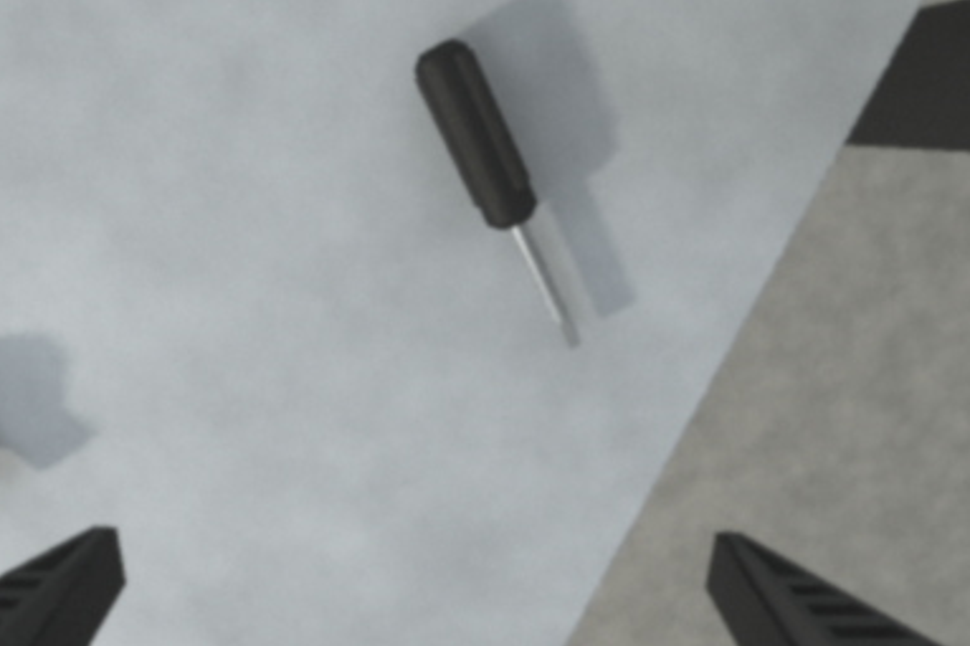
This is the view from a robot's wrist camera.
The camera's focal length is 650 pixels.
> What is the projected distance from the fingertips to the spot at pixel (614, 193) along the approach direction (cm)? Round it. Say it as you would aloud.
Twelve centimetres
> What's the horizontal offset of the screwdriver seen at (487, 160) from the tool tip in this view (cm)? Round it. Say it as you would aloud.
Right two centimetres
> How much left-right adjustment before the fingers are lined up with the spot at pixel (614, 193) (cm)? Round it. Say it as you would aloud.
Right six centimetres
